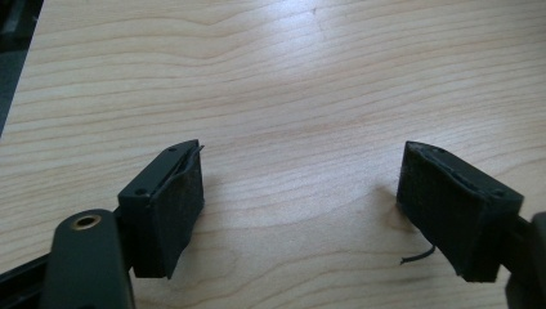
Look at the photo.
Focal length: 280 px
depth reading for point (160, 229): 0.064 meters.
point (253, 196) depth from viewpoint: 0.107 meters.
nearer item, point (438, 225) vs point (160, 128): Point (438, 225).
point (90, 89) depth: 0.130 meters.
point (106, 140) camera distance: 0.119 meters.
